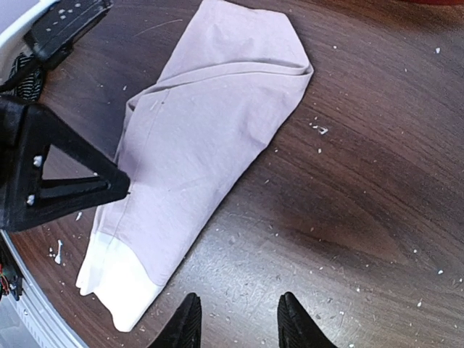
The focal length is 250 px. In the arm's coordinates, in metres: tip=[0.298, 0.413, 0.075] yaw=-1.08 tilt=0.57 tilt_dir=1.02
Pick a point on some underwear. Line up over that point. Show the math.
Underwear: pixel (203, 145)
Going straight down, the gripper lands at: (267, 265)
Offset right in the picture ≈ -0.036 m
Offset up in the picture ≈ 0.077 m
Picture right, in the arm's axes = (cos(yaw), sin(yaw)) = (cos(-1.08), sin(-1.08)) = (0.471, -0.882)
Picture up, in the arm's axes = (-sin(yaw), cos(yaw)) = (0.882, 0.471)
Move = offset right × picture right + offset up × picture up = -0.036 × (0.471, -0.882) + 0.077 × (0.882, 0.471) = (0.051, 0.068) m
New position = tip + move = (0.298, 0.413) + (0.051, 0.068) = (0.349, 0.481) m
Distance to move = √(0.051² + 0.068²) = 0.085 m
Lined up to begin with (within 0.02 m)? 0.085 ≥ 0.02, so no
